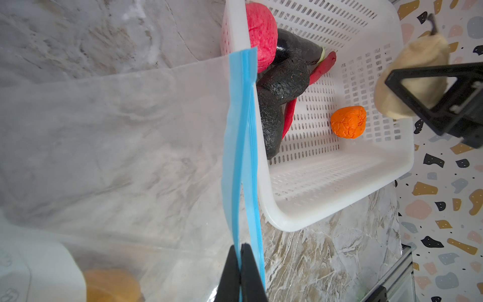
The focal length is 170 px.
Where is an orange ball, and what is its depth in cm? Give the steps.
Pixel: (347, 121)
Endpoints: (347, 107), (349, 138)
Span in pixels = sqrt((349 - 347)**2 + (138 - 107)**2) = 31 px
Physical span ~ 5.6 cm
Depth = focal length * physical span / span in pixels = 170 * 5.6 / 31 = 30.7 cm
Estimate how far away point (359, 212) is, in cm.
40.6
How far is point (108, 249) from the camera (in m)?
0.169
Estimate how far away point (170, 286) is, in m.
0.195
